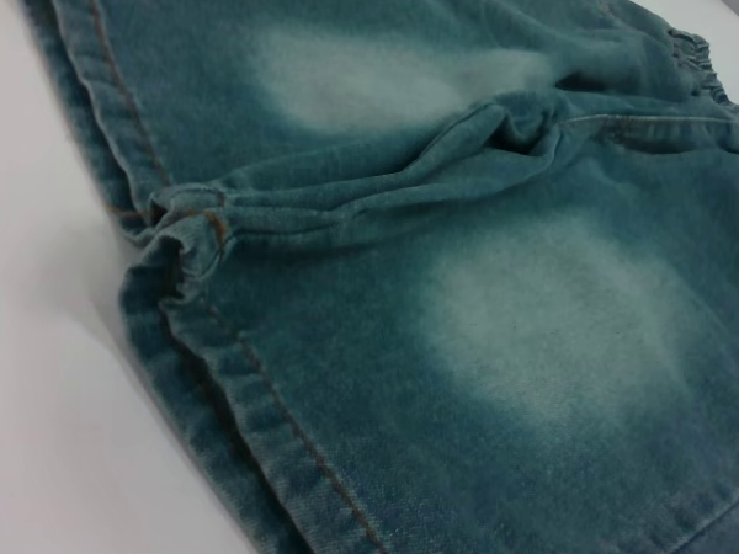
The camera is separated from the spot at pixel 488,21 by 17.6 in.
From the viewpoint of this photo, the leg hems @ 232,394 is 8.2 in away.
From the lens, the spot at pixel 714,318 is about 14.7 in away.
The depth of the spot at pixel 452,289 is 11.6 in.
In camera coordinates, the spot at pixel 610,543 has a depth of 9.7 in.
